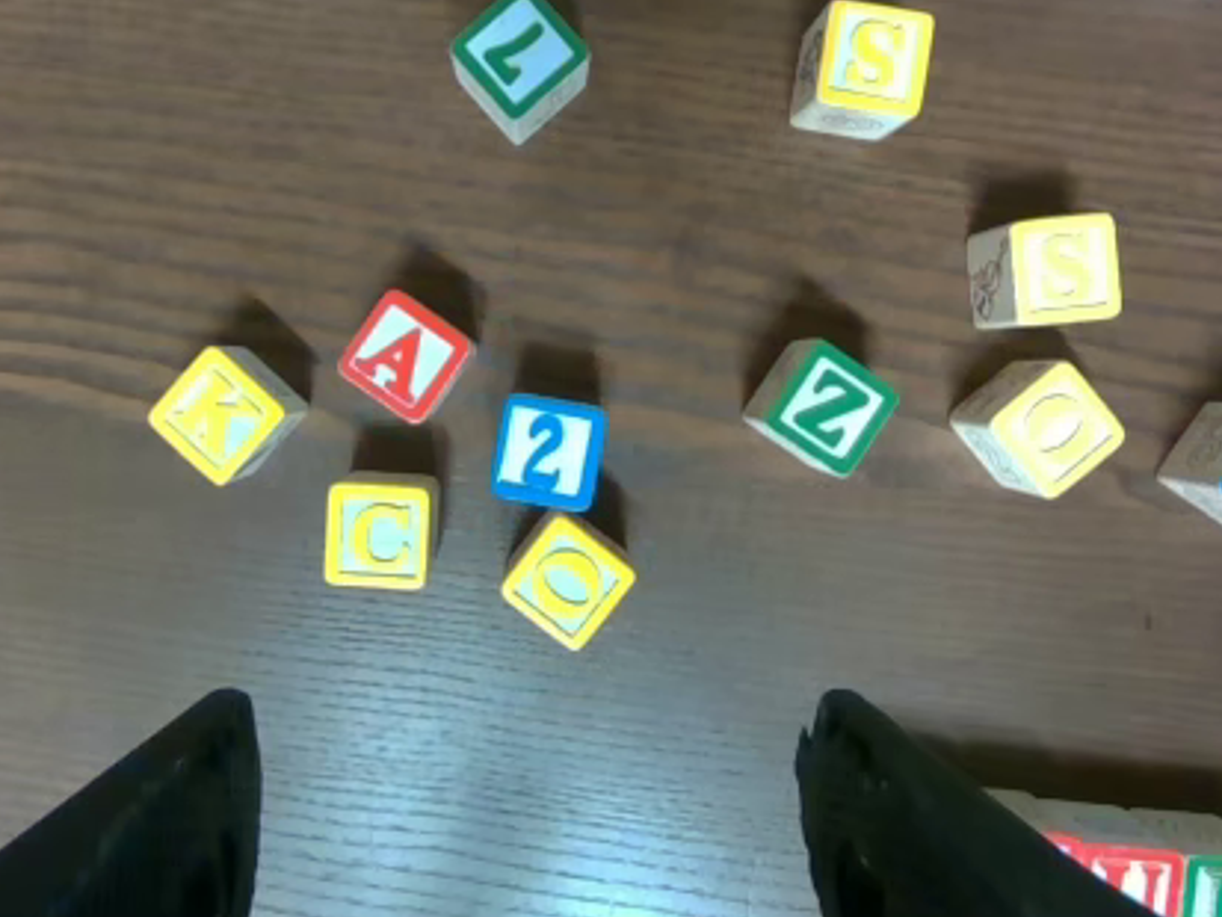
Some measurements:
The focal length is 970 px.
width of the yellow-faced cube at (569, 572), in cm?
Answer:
3.3 centimeters.
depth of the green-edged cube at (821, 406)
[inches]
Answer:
10.9 inches.
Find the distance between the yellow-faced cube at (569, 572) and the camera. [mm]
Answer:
279 millimeters.
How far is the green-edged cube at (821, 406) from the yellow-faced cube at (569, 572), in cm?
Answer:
8.7 centimeters.
